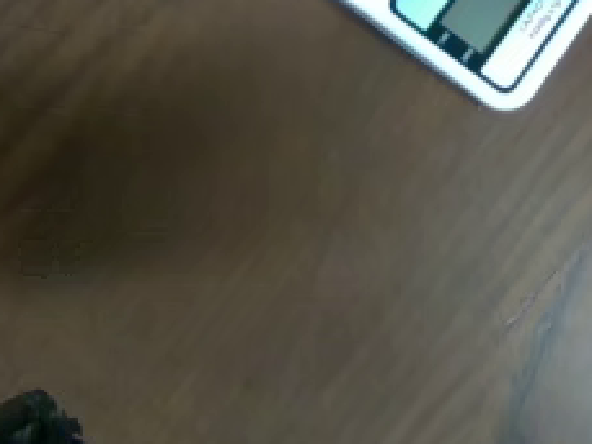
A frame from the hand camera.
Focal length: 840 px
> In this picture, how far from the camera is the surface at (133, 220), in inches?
I'd say 13.2in.
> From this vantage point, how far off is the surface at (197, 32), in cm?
Close to 33.5cm.
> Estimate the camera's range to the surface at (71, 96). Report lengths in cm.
34.3cm.
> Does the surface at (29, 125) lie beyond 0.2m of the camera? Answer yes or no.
Yes.
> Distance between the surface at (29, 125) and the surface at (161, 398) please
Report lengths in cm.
approx 11.5cm
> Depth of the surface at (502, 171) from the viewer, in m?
Its depth is about 0.310m.
